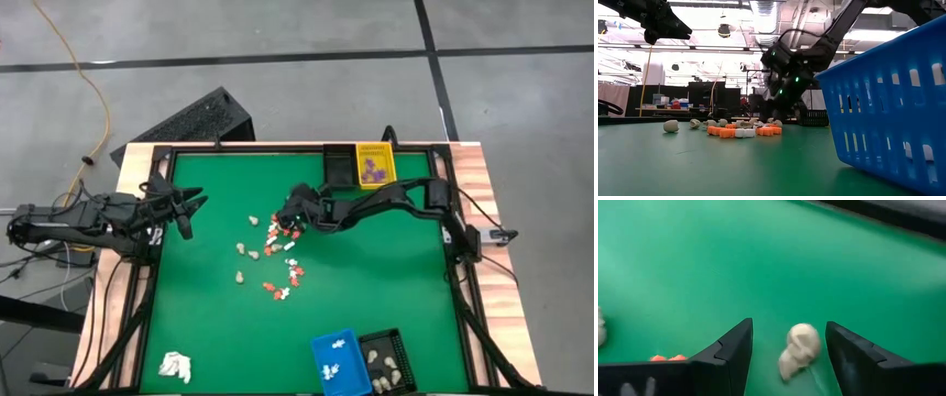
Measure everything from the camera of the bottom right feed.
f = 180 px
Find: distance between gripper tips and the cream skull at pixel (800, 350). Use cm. roughly 1.4 cm
